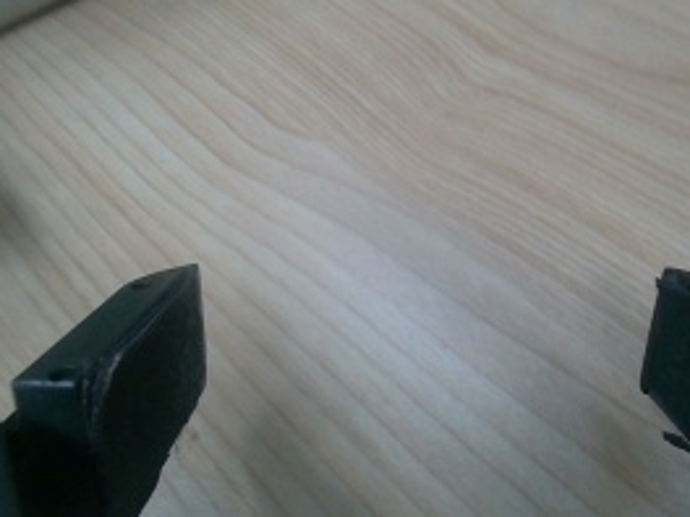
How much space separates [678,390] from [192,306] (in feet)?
0.247

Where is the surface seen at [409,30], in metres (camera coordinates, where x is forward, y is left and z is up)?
(0.183, -0.021, 0.073)

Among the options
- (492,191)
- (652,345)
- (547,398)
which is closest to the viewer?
(652,345)

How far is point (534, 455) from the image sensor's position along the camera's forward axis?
0.103 metres

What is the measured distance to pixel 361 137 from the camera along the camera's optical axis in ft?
0.513

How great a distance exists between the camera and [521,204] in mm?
138

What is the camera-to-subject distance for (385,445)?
10.7 cm

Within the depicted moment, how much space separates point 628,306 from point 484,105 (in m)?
0.070

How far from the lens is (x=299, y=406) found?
0.113m

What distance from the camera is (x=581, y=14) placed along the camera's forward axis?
7.11 inches

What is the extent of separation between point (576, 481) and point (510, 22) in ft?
0.468

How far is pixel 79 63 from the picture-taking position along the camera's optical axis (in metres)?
0.187

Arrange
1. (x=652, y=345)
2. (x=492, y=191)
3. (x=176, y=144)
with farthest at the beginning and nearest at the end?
(x=176, y=144) > (x=492, y=191) > (x=652, y=345)

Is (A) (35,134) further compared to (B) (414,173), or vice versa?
(A) (35,134)

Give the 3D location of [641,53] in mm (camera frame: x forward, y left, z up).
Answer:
(167, -89, 61)

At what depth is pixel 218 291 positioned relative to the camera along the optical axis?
131mm

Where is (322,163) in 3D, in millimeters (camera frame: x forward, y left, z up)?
(152, 6, 25)

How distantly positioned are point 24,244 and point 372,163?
3.55 inches

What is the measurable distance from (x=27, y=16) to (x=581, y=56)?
18.6 centimetres

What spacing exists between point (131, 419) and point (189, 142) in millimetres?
107

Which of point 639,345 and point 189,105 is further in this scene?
point 189,105

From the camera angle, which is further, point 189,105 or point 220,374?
point 189,105

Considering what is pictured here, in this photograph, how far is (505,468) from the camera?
0.102 meters
